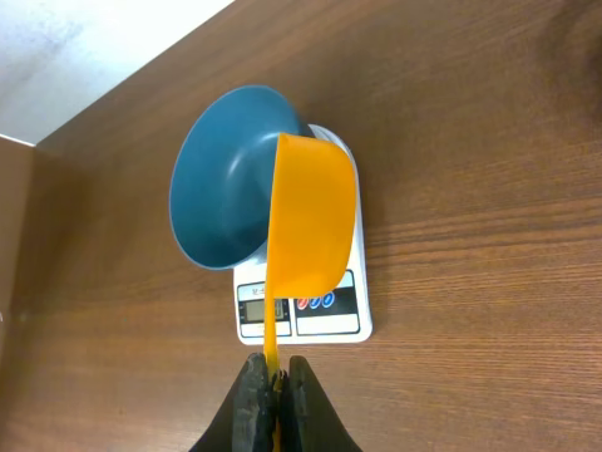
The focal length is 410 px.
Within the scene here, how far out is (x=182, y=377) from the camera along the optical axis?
0.49m

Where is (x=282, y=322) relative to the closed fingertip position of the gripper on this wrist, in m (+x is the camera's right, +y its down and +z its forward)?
(-0.014, 0.059, 0.305)

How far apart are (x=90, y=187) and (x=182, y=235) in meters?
0.46

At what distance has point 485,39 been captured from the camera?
13.96 inches

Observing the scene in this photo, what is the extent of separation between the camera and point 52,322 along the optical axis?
736mm

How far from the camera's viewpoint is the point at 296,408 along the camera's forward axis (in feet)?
0.22

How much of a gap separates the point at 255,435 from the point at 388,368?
310mm

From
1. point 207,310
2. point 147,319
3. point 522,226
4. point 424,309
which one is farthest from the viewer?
point 147,319

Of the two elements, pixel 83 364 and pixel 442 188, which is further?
pixel 83 364

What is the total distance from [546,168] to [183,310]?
42.1 centimetres

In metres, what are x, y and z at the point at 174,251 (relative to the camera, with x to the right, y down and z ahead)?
(-0.174, 0.035, 0.554)

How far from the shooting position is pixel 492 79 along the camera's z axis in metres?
0.34

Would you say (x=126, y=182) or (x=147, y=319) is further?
(x=126, y=182)

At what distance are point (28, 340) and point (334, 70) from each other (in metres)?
0.78

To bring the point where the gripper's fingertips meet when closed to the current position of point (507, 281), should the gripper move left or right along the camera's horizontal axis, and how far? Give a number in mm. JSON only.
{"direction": "right", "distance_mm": 157}

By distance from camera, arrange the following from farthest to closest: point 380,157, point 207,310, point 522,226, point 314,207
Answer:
point 207,310
point 380,157
point 522,226
point 314,207

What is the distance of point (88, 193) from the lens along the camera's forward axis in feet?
2.46

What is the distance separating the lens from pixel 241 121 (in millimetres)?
406

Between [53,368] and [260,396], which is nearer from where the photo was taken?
[260,396]

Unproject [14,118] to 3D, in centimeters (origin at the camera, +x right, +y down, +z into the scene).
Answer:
(-63.3, -23.7, 86.5)

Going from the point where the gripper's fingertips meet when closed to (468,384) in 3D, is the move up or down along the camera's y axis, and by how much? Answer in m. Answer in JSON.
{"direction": "down", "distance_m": 0.084}

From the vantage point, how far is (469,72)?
35.8 cm

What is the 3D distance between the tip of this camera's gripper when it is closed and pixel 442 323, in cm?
26.3

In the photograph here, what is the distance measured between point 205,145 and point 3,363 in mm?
774

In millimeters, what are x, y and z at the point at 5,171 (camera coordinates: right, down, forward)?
(-695, -129, 921)

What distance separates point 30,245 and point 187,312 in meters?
0.58

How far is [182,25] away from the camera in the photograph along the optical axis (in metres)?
0.64
